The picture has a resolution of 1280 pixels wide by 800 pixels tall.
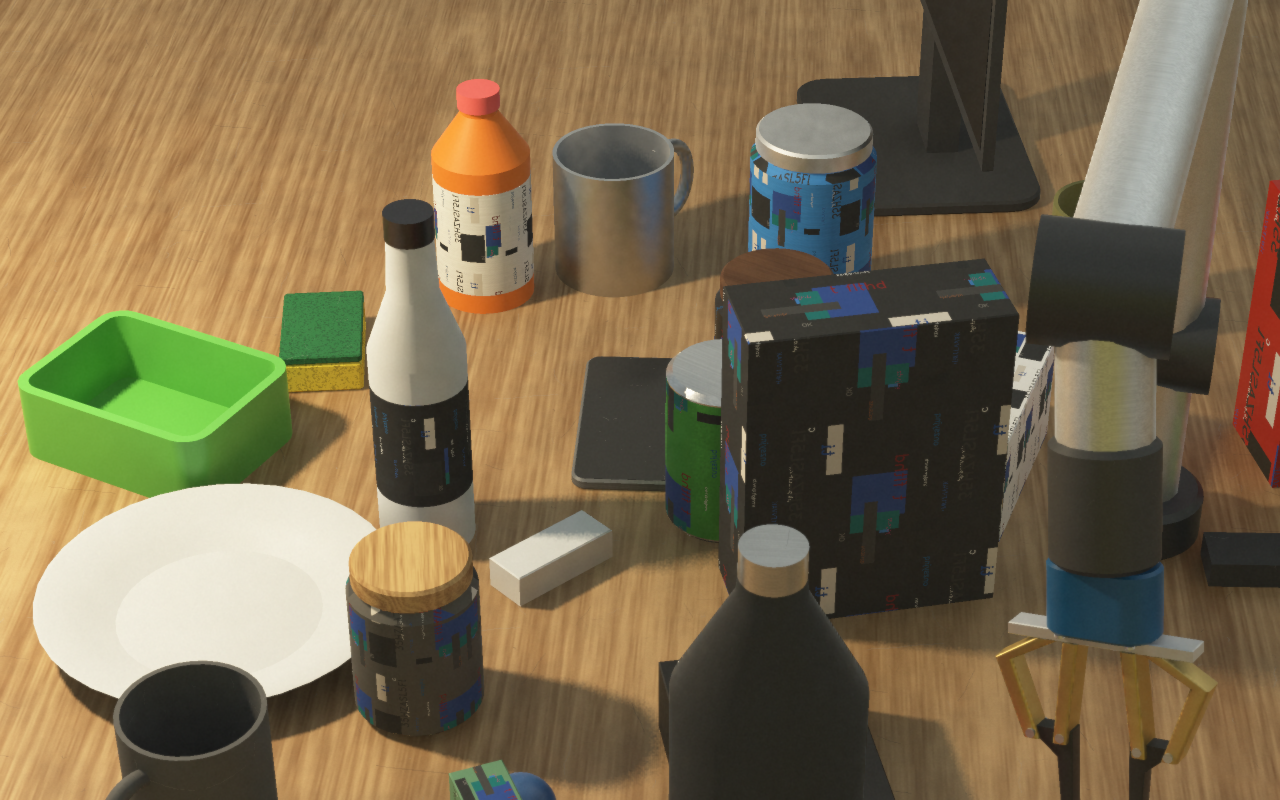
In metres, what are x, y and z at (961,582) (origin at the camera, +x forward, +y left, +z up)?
(1.516, -0.194, -0.110)

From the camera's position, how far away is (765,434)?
142.7 cm

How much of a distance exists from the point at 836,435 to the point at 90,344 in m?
0.55

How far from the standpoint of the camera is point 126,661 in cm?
147.2

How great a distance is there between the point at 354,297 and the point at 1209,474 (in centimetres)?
60.0

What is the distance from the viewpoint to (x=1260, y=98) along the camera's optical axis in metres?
2.08

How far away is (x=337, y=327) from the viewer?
5.693ft

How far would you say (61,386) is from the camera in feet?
5.49

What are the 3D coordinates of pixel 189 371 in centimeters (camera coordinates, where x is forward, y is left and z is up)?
(170.1, 30.5, 1.9)

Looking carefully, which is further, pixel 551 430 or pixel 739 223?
pixel 739 223

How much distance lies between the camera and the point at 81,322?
70.74 inches

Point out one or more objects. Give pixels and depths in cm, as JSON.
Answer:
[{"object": "box", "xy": [871, 429], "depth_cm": 143.9}, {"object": "bottle", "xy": [483, 206], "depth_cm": 175.6}]

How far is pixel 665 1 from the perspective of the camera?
2.24 m

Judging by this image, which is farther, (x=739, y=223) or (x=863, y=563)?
(x=739, y=223)

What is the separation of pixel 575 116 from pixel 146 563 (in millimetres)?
659

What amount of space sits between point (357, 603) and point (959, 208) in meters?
0.71

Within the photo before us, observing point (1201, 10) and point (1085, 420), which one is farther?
point (1201, 10)

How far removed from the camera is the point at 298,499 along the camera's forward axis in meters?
1.58
